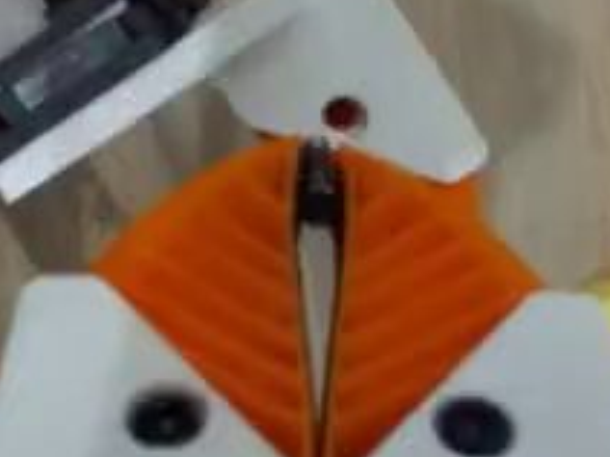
From the camera's point of view, is pixel 348,412 more than 2 inches away?
=> yep
If I drew a straight line from pixel 348,412 to pixel 602,143, how long would it be? No need to be exact.
=> roughly 11 inches
How far is pixel 226,227 located from pixel 88,438? No need to be exact.
=> roughly 2 inches
What depth would a depth sensor at the camera report for pixel 273,166? No need to be exact.
=> roughly 7 inches
Is it the case that pixel 226,227 is closer to the camera than pixel 151,426?
=> nope
Depth check: is pixel 420,273 in front of pixel 602,143 from the camera's point of view?
=> yep
